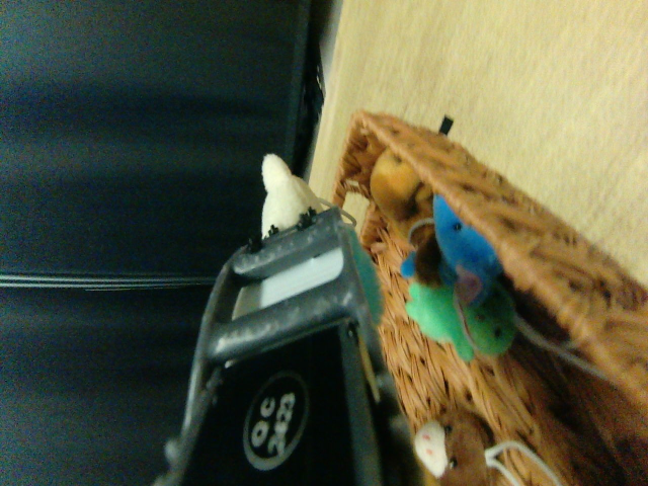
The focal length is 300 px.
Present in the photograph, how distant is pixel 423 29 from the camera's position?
9.93 inches

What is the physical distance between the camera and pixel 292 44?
1.496 ft

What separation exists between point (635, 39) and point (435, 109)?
13.1cm

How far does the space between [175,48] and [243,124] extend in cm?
14.4

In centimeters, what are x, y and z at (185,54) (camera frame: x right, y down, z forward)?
(-19.1, -24.6, 43.9)

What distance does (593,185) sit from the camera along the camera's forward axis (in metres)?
0.133

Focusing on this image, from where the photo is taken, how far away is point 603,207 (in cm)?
12.9

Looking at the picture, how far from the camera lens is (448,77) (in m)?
0.225

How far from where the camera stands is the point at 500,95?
18.0 centimetres

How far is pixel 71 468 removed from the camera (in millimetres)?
563

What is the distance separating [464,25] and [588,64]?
0.335 ft

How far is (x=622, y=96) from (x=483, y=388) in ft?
0.513

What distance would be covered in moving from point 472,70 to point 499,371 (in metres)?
0.188

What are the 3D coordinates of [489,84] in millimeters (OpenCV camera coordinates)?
(112, -85, 188)

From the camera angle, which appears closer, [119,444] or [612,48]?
[612,48]

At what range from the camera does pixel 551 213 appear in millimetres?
150

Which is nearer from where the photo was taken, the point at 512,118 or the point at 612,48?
the point at 612,48

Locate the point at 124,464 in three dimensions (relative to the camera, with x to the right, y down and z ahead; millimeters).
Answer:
(-392, 508, 587)

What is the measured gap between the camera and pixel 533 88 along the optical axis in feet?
0.526

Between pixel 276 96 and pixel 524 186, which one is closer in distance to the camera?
pixel 524 186

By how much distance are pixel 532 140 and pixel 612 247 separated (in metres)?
0.066

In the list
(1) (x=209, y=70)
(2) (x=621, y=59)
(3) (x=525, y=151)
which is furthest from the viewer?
(1) (x=209, y=70)

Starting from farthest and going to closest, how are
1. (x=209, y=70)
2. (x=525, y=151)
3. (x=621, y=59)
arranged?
(x=209, y=70)
(x=525, y=151)
(x=621, y=59)
